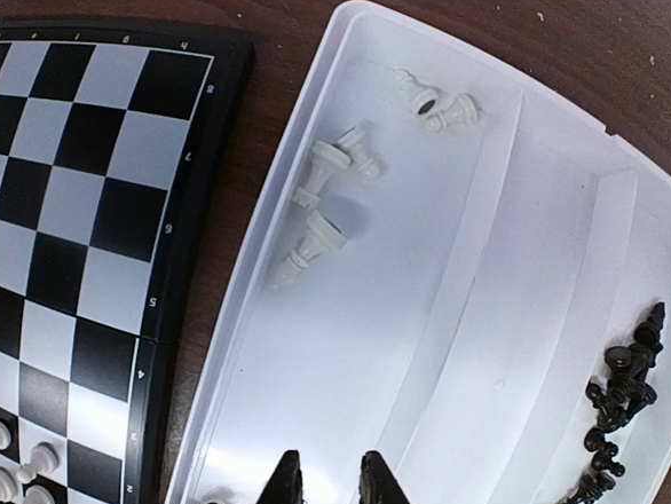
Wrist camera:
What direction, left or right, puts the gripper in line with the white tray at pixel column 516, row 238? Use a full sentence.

Horizontally, the white tray at pixel column 516, row 238 is offset from the gripper to the right.

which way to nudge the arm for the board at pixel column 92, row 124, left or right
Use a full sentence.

To grasp the board at pixel column 92, row 124, the jaws have to slide left.

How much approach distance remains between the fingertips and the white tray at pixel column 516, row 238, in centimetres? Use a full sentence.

Along the gripper's pointing direction, the white tray at pixel column 516, row 238 lies ahead of the fingertips by 10.6 centimetres.

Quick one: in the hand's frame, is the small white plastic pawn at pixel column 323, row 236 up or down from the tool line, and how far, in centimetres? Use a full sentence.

The gripper's vertical error to the small white plastic pawn at pixel column 323, row 236, expressed in its own frame, is 3.4 centimetres up.

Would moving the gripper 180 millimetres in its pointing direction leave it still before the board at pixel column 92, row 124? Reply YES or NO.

NO

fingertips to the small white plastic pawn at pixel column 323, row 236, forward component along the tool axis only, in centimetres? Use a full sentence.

In the gripper's forward direction, the gap from the tips to the small white plastic pawn at pixel column 323, row 236 measures 8.2 centimetres.

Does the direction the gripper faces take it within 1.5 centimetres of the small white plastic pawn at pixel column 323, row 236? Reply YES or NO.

NO

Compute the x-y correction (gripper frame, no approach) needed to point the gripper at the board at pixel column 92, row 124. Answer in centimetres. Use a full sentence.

To center the board at pixel column 92, row 124 on the tool axis, the gripper moves 10.9 centimetres left and 8.5 centimetres up.

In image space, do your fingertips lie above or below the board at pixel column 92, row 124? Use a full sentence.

The fingertips appear below the board at pixel column 92, row 124 in the image.

